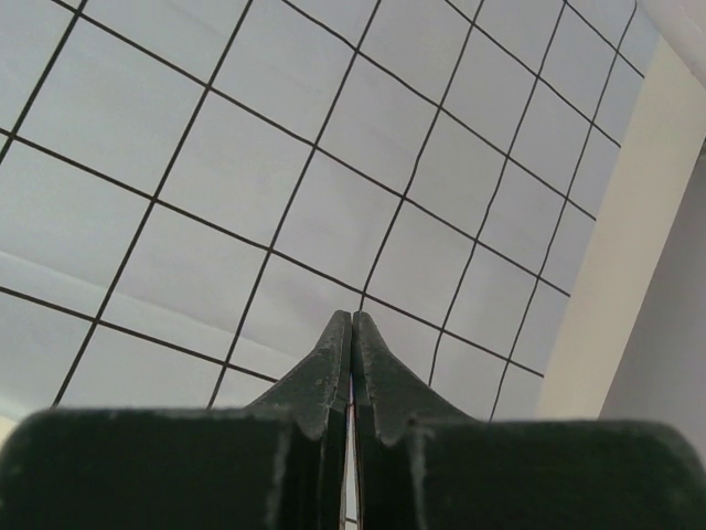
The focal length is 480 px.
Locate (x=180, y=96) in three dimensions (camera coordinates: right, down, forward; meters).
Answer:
(-0.111, -0.108, 0.306)

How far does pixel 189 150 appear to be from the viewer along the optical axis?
31.0 cm

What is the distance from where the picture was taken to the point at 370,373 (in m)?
0.092

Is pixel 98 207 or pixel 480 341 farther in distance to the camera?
pixel 480 341

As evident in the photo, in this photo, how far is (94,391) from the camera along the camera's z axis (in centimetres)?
28.7

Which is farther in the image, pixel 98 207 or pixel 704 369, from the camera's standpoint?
pixel 704 369

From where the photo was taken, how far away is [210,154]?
316 mm

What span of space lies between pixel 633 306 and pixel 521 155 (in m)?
0.219

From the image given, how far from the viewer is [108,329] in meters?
0.294

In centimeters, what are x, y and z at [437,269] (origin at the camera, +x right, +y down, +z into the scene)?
(7.0, 0.4, 39.6)

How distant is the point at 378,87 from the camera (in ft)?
1.197

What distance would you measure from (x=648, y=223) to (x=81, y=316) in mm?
535

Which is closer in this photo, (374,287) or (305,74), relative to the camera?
(305,74)

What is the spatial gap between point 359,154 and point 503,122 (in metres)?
0.146

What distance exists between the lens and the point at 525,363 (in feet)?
1.452

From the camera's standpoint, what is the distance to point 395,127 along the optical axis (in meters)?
0.373

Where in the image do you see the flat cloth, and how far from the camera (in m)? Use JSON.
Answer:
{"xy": [216, 144], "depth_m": 0.317}

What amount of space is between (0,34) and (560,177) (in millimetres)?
439
